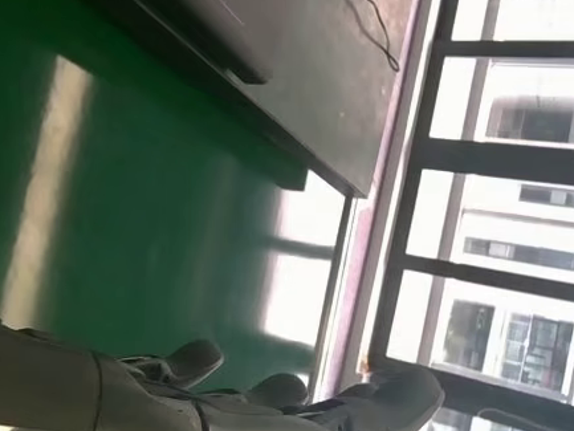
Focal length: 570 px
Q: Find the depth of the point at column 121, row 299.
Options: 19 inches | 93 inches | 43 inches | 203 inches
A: 19 inches
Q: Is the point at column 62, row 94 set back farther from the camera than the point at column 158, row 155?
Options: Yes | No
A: No
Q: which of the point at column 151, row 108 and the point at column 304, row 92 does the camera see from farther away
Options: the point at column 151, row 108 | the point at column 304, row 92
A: the point at column 304, row 92
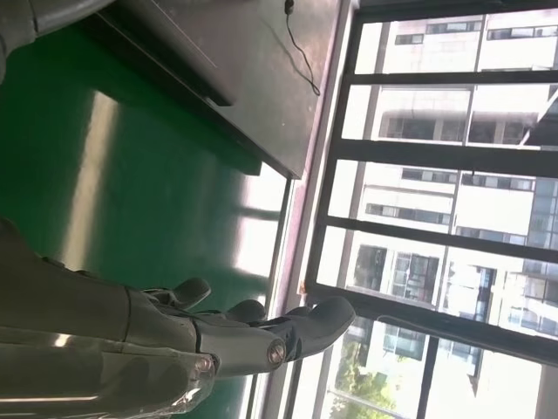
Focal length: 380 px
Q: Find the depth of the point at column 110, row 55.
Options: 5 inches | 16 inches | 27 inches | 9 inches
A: 16 inches
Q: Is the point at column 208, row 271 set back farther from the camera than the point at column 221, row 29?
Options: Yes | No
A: Yes
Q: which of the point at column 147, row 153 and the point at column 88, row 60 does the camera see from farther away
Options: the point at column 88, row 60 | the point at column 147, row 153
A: the point at column 147, row 153
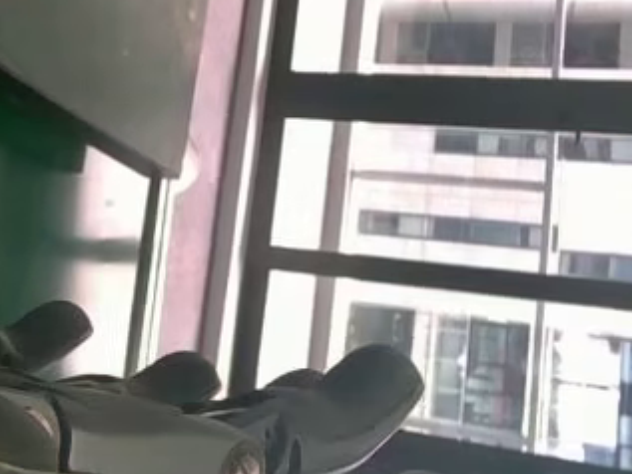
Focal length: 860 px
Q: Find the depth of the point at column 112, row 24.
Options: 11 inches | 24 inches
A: 24 inches
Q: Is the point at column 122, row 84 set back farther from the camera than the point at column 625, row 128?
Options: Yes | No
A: No
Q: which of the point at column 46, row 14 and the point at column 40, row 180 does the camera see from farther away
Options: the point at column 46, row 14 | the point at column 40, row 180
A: the point at column 40, row 180
